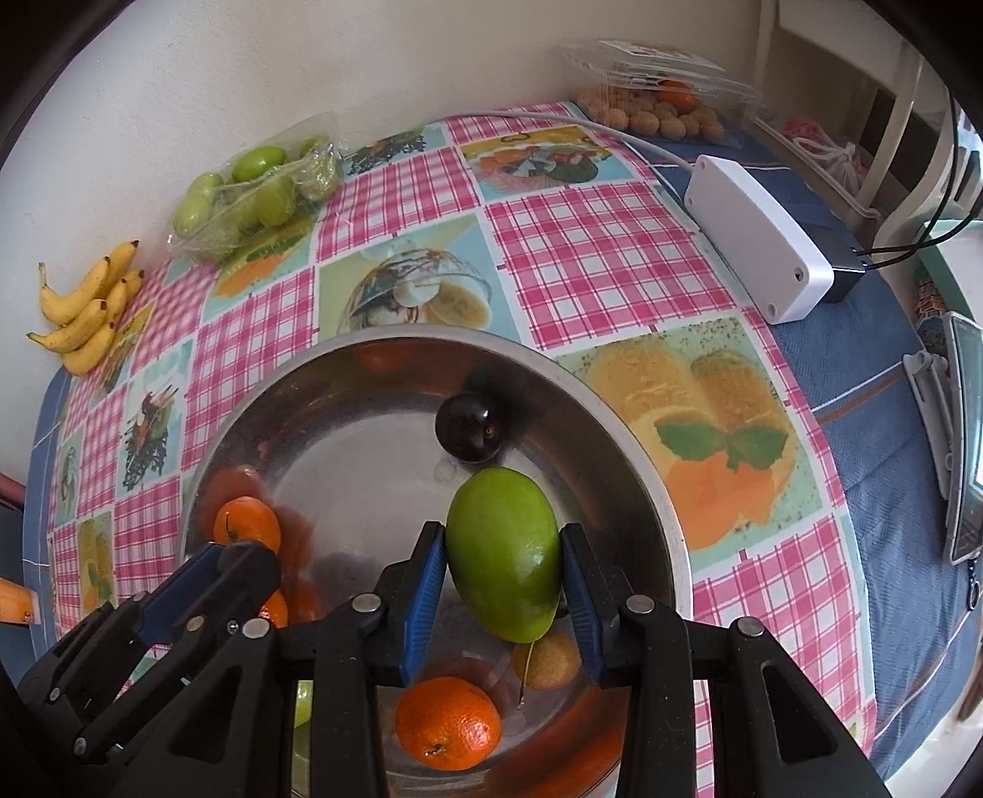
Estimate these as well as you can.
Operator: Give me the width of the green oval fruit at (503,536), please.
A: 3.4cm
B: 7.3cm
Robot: A: 3.4cm
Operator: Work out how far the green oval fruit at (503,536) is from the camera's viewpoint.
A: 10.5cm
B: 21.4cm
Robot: A: 10.5cm
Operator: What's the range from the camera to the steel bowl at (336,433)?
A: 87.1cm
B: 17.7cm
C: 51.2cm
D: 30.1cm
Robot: B: 17.7cm
